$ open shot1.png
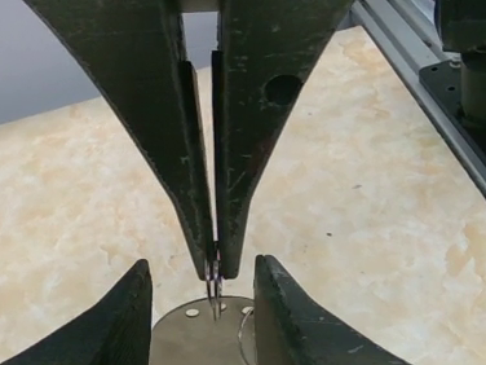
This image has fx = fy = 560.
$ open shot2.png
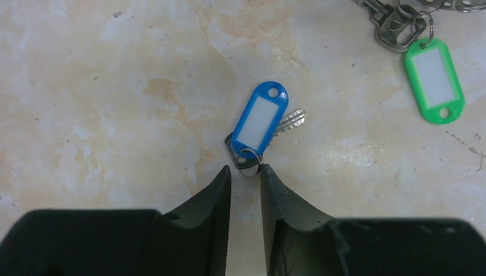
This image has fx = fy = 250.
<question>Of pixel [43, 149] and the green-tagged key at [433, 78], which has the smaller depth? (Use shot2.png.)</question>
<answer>The green-tagged key at [433, 78]</answer>
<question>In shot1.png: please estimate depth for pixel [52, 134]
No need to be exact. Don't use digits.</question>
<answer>Sixty-six centimetres</answer>
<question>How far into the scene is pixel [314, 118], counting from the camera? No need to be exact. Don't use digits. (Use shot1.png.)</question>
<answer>Fifty-six centimetres</answer>
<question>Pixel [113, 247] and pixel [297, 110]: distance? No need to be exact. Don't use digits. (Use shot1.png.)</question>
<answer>Twenty-four centimetres</answer>
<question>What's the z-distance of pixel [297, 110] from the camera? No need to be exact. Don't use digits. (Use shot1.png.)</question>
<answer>Fifty-eight centimetres</answer>
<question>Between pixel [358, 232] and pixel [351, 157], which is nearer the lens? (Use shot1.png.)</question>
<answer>Pixel [358, 232]</answer>
